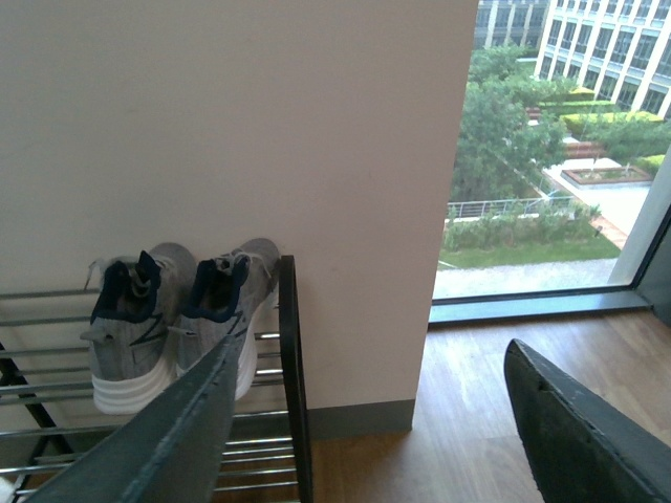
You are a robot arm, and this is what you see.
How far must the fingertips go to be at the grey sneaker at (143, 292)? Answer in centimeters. about 44.1 centimetres
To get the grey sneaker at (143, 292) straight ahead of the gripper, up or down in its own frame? down
